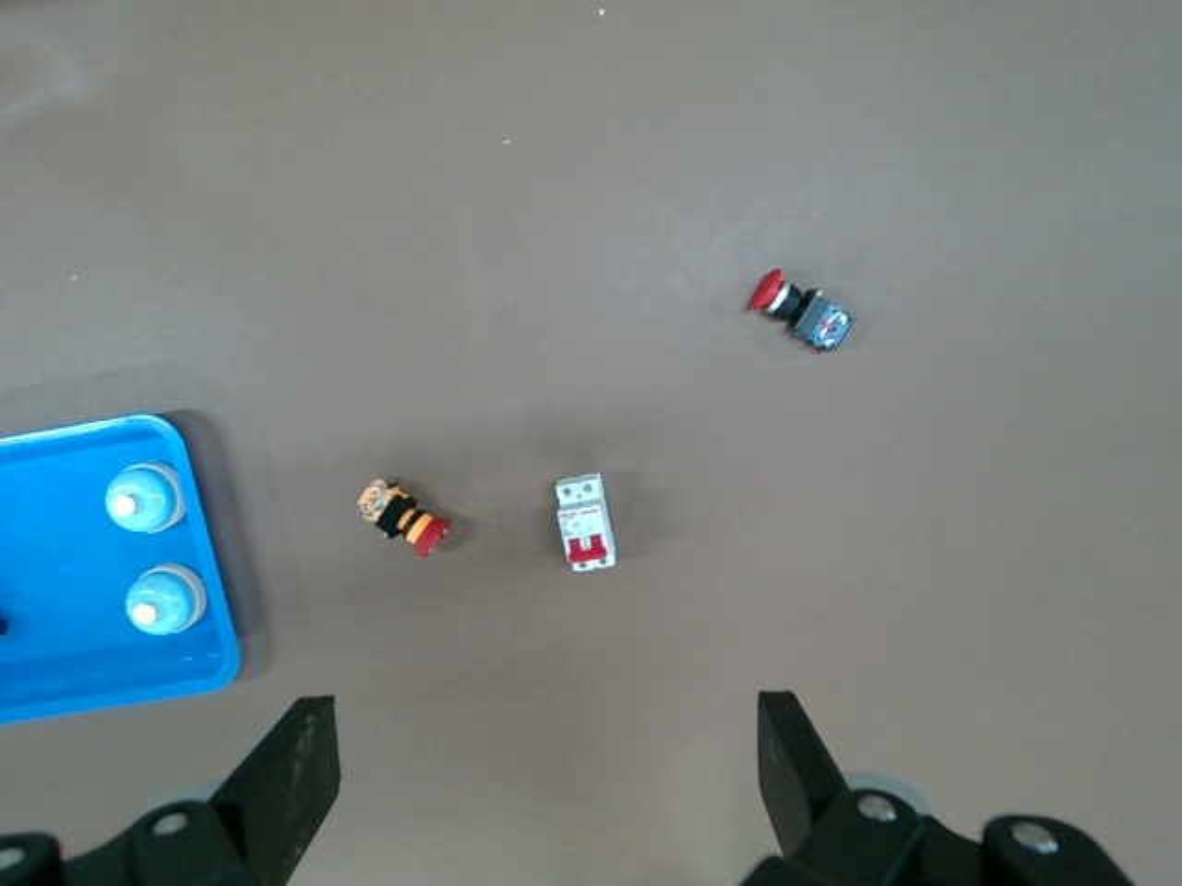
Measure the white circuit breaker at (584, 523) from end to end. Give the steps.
Physical span ≈ 7.6 cm
Endpoints: (575, 478), (593, 569)
Apparent span = √((593 - 575)² + (569 - 478)²) = 93 px
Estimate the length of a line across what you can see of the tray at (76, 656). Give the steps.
Physical span ≈ 26.3 cm
Endpoints: (79, 425), (122, 704)
Apparent span = √((122 - 79)² + (704 - 425)²) = 282 px
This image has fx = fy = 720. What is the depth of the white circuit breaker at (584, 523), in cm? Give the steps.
Depth = focal length × physical span / apparent span = 720 × 7.6 / 93 = 58.8 cm
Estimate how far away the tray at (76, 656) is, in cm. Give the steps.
Depth = focal length × physical span / apparent span = 720 × 26.3 / 282 = 67.1 cm
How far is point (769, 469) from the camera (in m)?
0.628
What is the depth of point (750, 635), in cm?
65.4
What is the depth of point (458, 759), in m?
0.689
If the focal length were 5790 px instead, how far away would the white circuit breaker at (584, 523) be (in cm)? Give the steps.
Depth = focal length × physical span / apparent span = 5790 × 7.6 / 93 = 473.2 cm
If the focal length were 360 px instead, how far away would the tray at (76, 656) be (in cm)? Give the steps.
Depth = focal length × physical span / apparent span = 360 × 26.3 / 282 = 33.6 cm
